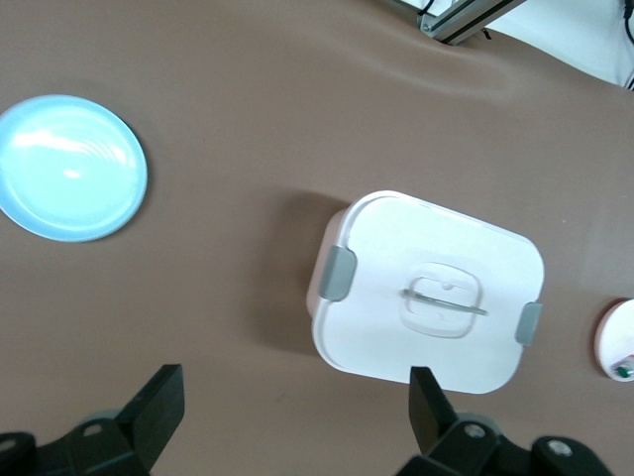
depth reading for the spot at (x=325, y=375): 25.4 inches
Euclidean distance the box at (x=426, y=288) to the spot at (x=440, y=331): 2.6 inches
